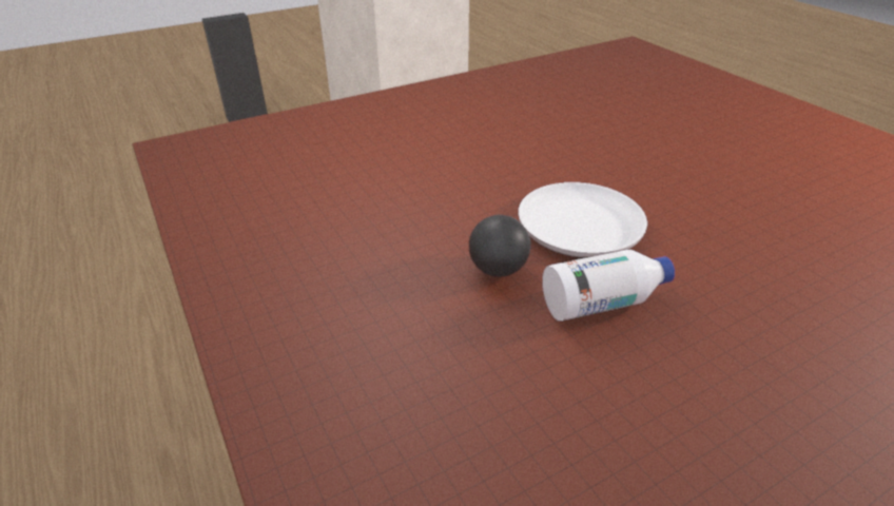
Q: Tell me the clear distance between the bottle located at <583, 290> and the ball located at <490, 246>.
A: 1.2 inches.
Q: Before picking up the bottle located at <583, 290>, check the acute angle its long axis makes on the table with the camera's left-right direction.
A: 17 degrees.
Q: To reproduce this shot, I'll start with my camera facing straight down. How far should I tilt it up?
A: 53 degrees.
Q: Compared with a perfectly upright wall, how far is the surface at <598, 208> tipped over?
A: 89 degrees.
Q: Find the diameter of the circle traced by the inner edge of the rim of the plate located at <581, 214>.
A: 6.4 inches.
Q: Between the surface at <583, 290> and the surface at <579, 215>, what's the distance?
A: 8.7 inches.
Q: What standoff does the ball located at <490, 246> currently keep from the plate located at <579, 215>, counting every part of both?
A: 1.2 inches.
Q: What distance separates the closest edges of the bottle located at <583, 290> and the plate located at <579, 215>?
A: 1.3 inches.
